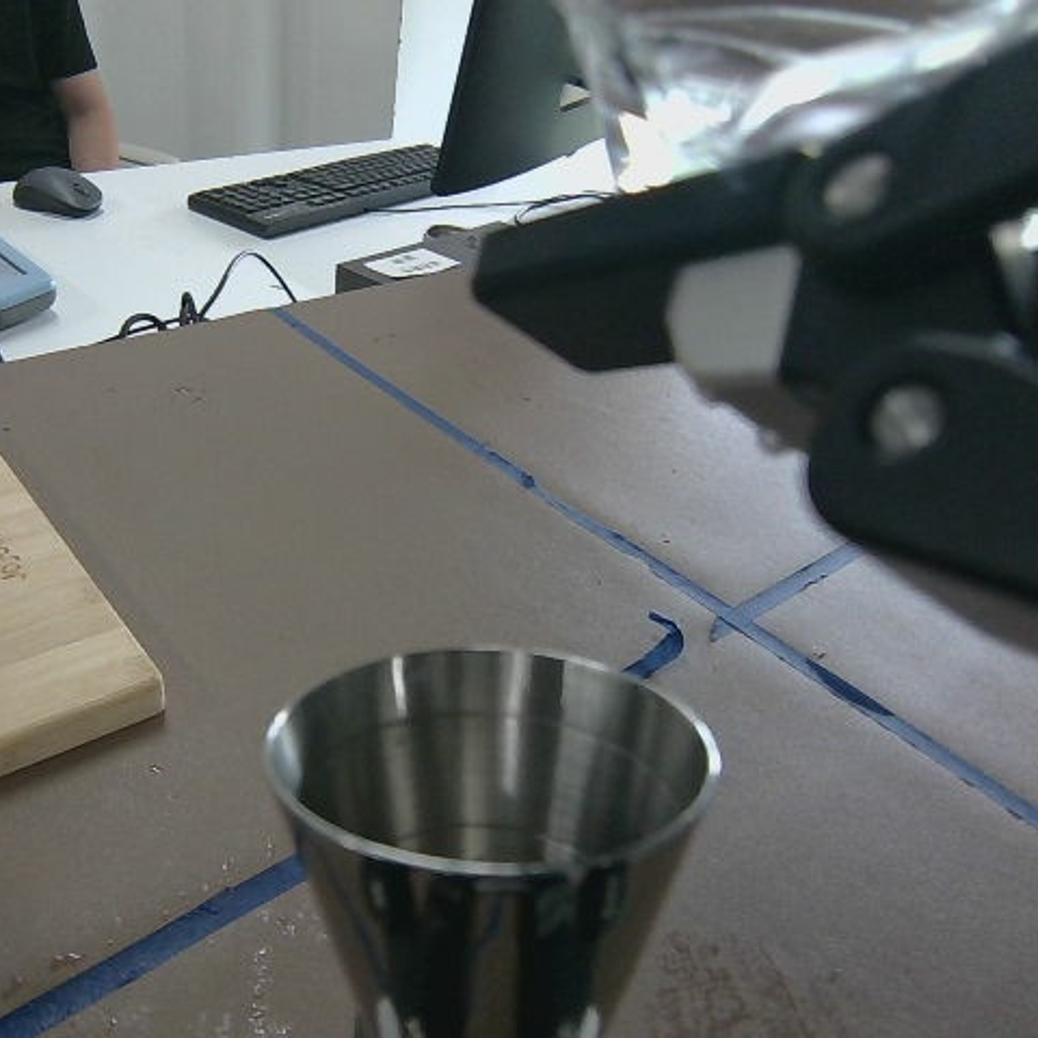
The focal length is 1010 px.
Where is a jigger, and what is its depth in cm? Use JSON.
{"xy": [494, 835], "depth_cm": 14.4}
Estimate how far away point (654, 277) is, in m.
0.10
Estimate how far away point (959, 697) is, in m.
0.42
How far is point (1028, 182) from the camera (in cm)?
7.0
